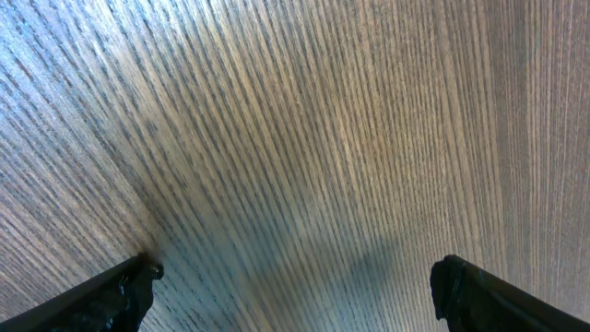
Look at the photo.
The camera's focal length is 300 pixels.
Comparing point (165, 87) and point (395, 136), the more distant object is point (395, 136).
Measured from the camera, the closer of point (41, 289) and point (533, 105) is point (41, 289).
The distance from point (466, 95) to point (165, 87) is ten centimetres.
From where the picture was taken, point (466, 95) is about eleven centimetres away.
